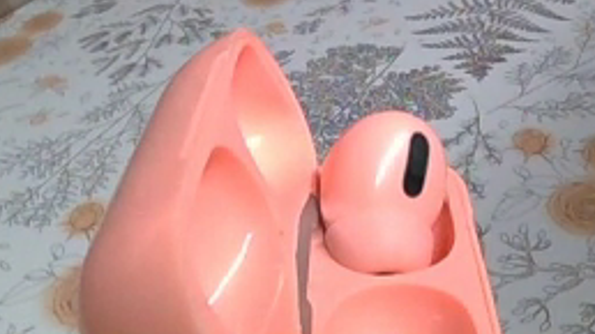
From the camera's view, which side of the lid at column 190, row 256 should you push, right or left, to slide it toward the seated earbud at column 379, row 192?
left
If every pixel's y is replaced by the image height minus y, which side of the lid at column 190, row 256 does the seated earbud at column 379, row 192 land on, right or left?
right
